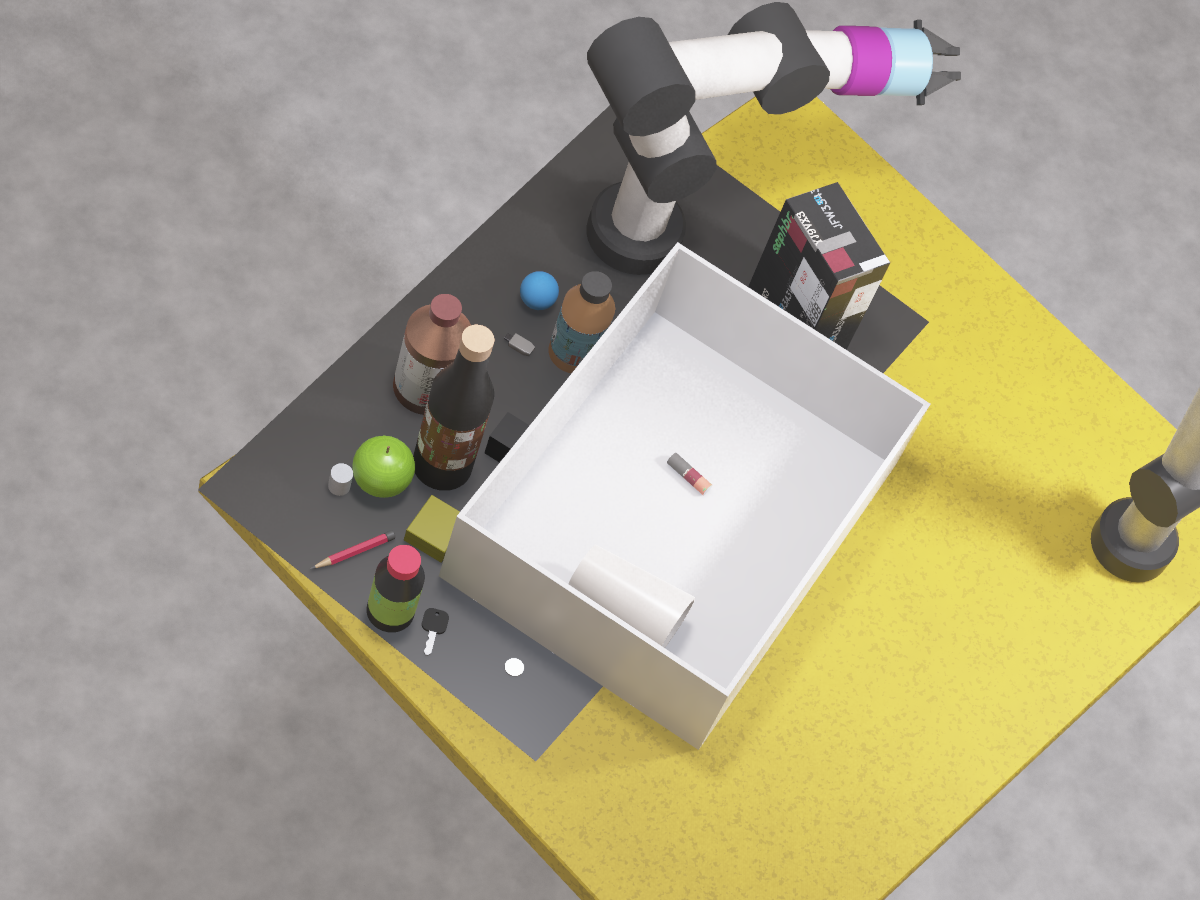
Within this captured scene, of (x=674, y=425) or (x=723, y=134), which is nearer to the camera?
(x=674, y=425)

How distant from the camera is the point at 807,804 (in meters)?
2.514

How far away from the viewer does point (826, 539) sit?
2.663 m

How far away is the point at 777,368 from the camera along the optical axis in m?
2.715

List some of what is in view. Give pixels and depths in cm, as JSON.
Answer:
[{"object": "bottle", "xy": [582, 321], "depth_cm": 263.1}]

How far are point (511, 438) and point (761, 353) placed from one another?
0.930ft

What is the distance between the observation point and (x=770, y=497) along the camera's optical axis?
105.31 inches

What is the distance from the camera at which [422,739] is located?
3.490 meters

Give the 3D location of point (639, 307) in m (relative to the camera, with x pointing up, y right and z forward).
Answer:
(0.142, 0.039, 2.658)

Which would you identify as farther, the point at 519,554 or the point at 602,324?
the point at 602,324

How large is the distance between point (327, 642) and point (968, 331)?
109.9 centimetres

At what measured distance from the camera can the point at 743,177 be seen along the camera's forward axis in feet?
9.445

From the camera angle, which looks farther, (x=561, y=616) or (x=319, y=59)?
(x=319, y=59)

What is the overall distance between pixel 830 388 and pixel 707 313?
14.8 centimetres

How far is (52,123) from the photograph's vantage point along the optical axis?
387.0 centimetres

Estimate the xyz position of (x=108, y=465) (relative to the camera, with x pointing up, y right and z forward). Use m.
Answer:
(-0.021, -0.666, 3.605)

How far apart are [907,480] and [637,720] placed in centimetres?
40.9

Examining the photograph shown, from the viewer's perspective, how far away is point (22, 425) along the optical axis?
11.845 feet
